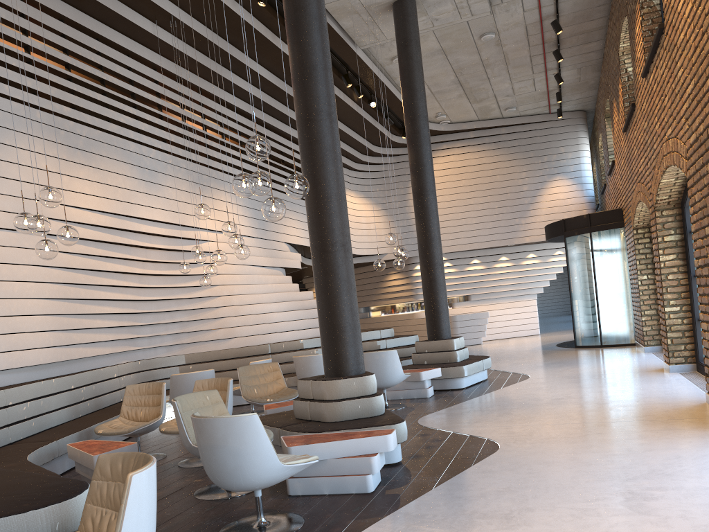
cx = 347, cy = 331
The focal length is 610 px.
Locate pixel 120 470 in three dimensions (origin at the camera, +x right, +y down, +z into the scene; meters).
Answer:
(-0.99, 0.60, 2.65)

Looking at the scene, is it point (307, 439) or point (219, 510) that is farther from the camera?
point (307, 439)

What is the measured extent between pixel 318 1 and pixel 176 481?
4355mm

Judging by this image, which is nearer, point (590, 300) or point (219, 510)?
point (219, 510)

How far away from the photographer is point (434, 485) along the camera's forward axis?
427 cm

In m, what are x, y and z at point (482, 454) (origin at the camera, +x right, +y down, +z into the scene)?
(1.10, 1.00, 4.99)

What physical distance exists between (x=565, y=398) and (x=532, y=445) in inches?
90.1

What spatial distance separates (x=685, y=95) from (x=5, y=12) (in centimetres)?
705

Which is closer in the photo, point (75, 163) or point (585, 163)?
point (75, 163)

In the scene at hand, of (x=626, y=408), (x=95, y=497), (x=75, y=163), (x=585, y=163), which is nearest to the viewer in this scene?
(x=95, y=497)

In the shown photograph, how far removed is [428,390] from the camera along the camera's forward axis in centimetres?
839

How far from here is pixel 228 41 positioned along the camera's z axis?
31.8 ft

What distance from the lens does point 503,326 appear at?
18648mm

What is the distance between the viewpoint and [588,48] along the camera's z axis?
1255cm

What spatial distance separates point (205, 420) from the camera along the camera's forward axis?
3493mm

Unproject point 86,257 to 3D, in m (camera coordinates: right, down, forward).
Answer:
(-3.21, -0.92, 7.53)

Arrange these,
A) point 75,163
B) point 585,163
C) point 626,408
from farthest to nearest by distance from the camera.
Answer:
point 585,163 → point 75,163 → point 626,408

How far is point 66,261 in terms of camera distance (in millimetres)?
7134

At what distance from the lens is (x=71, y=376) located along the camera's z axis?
23.8ft

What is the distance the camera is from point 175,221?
908cm

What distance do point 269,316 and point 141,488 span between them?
28.0ft

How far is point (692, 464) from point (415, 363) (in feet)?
18.6

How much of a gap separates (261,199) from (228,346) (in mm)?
3182
